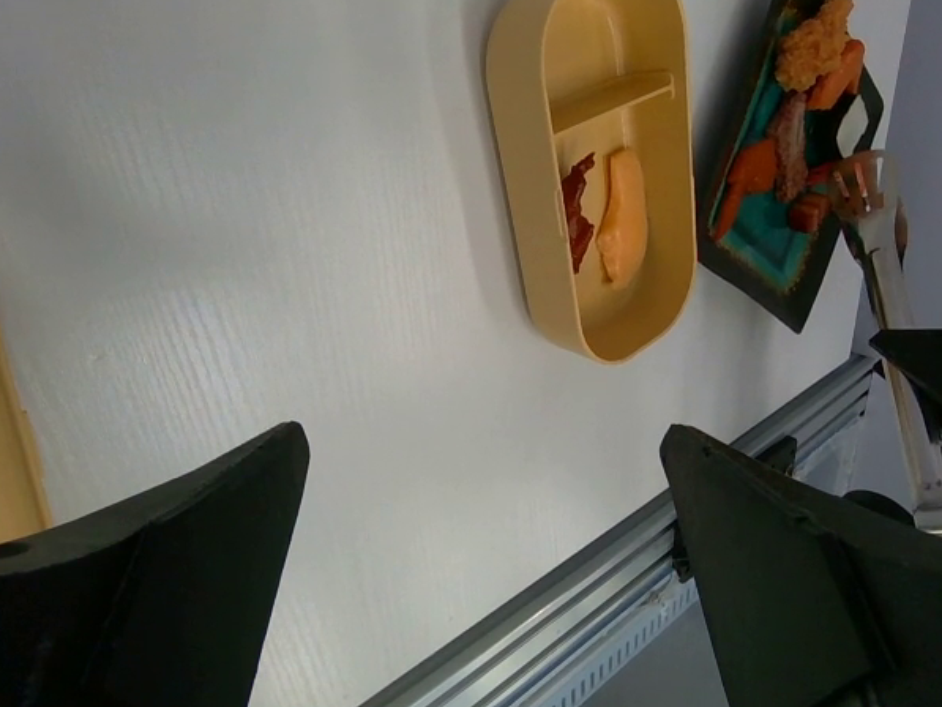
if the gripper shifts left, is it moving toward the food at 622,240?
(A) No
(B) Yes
(A) No
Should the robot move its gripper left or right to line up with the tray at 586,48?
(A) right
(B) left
(A) right
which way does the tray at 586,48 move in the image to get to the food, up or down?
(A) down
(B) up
(A) down
